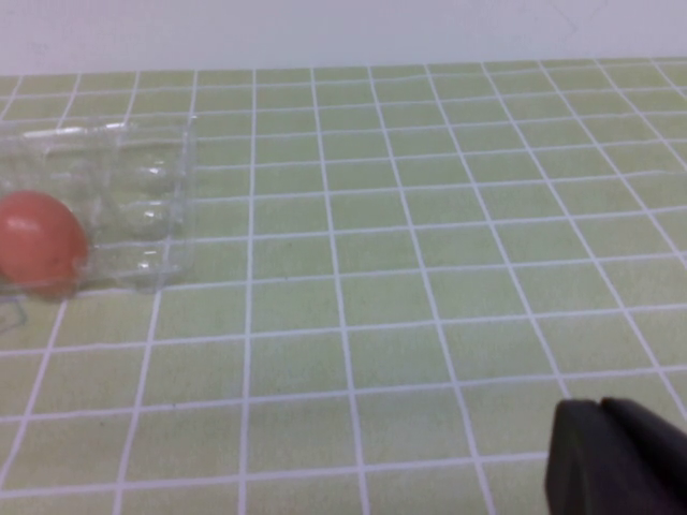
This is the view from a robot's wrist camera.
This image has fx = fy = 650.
* **depth order the surface at (356, 204) vs the surface at (98, 34) - farther:** The surface at (98, 34).
* **range the surface at (666, 258) to the surface at (259, 114):** 300 mm.
* **estimated depth of the surface at (351, 52):** 554 mm.
* **more remote of the surface at (666, 258) and the surface at (233, 152):** The surface at (233, 152).
